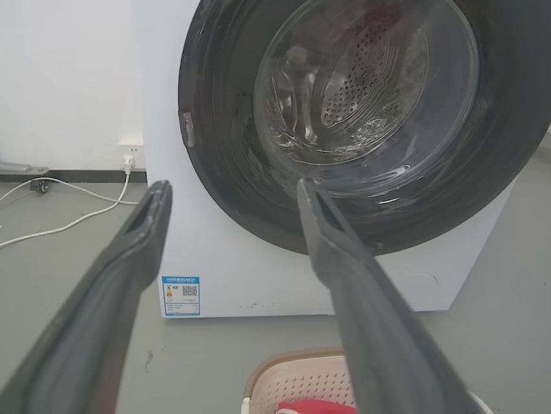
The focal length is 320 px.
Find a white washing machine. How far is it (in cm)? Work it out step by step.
Location: (352, 63)
Edges: (144, 130), (546, 130)
Size in the image = 546 - 144 = 402 px
Actual size ≈ 55.0 cm
Depth = focal length × actual size / size in the image = 320 × 55.0 / 402 = 43.8 cm
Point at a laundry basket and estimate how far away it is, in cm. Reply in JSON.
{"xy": [298, 375], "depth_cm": 47.1}
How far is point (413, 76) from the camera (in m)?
0.463
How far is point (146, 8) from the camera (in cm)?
37.8
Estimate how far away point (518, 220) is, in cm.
102.6
